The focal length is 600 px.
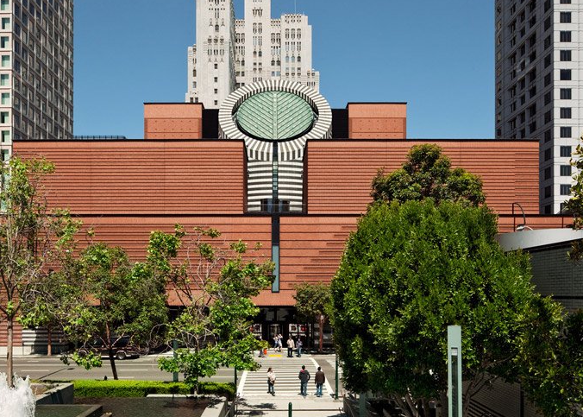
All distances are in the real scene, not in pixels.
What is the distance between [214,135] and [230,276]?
174 ft

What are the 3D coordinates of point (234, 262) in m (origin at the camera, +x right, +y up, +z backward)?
(-2.60, -2.42, -27.11)

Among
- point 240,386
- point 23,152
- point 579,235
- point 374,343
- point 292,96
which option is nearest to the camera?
point 374,343

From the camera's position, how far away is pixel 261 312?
5663 centimetres

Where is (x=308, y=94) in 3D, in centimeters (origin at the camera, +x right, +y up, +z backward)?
(211, 1434, -7547)

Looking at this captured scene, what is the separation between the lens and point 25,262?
2473cm

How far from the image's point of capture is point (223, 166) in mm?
59287

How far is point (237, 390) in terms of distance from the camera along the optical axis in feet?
119

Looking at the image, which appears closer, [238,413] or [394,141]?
[238,413]

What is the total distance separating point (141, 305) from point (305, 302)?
20.3 m

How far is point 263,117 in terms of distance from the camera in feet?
241

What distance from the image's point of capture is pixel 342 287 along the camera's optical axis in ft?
72.4

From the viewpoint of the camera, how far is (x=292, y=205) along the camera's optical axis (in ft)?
228

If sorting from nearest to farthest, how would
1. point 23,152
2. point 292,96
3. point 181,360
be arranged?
point 181,360, point 23,152, point 292,96

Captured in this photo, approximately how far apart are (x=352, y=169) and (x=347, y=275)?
38.9 m

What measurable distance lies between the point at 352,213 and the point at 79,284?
101 ft

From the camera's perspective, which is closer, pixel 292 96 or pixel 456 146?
pixel 456 146

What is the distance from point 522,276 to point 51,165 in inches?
808

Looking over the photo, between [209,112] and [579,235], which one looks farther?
[209,112]

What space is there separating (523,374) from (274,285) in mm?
41858

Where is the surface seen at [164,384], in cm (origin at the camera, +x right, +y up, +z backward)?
(-623, -862, -2928)

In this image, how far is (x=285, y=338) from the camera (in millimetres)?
58287

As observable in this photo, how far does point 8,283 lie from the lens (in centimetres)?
2638
